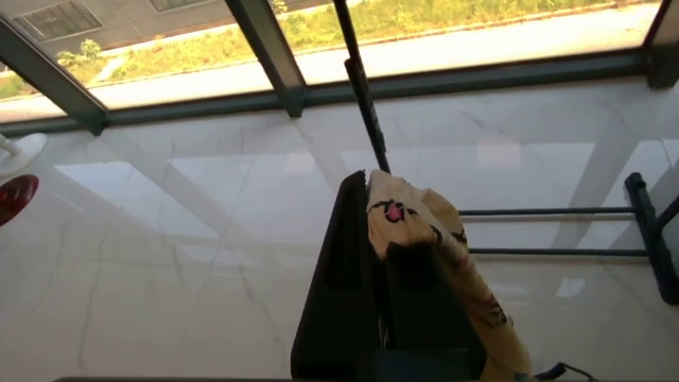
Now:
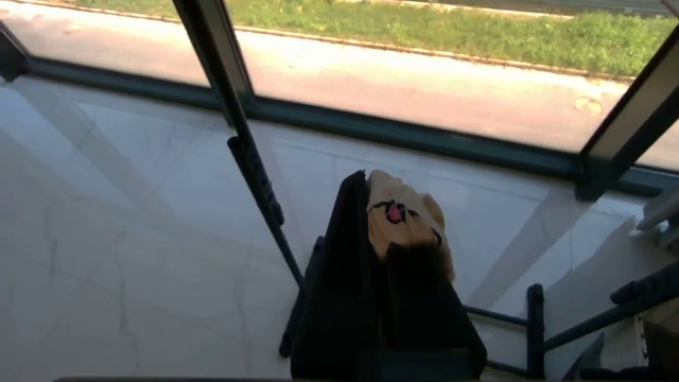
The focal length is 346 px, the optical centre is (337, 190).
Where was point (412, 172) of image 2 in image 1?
[475, 110]
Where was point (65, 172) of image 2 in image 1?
[163, 191]
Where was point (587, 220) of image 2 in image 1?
[670, 105]
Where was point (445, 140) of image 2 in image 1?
[498, 73]
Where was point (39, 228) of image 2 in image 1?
[156, 240]
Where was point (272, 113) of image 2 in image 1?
[329, 95]
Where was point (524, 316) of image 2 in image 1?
[629, 204]
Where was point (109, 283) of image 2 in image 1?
[228, 269]
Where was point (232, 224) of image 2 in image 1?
[322, 195]
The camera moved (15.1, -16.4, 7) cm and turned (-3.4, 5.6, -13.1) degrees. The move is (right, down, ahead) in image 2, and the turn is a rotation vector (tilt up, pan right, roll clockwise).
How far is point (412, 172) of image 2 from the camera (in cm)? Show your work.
In image 1: (475, 110)
Lens distortion: small
With the camera's turn undone = (475, 110) rotated by (3.4, -5.6, 13.1) degrees = (455, 121)
Parallax in y = 121 - 172 = -51 px
Pixels from centre = 121 - 190 = -69 px
Depth = (focal length * move down - pixels from centre * move ahead) / parallax = (346 * (-16.4) - (-69) * 7) / (-51) = (-5674.4 - (-483)) / (-51) = -5191.4 / (-51) = 101.8 cm
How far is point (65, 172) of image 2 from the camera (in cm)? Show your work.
In image 1: (163, 191)
Lens distortion: small
With the camera's turn undone = (163, 191) rotated by (3.4, -5.6, 13.1) degrees = (125, 124)
Parallax in x = 125 - 65 = 60 px
Pixels from centre = 125 - 337 = -212 px
Depth = (focal length * move right - pixels from centre * move ahead) / parallax = (346 * 15.1 - (-212) * 7) / 60 = (5224.6 - (-1484)) / 60 = 6708.6 / 60 = 111.8 cm
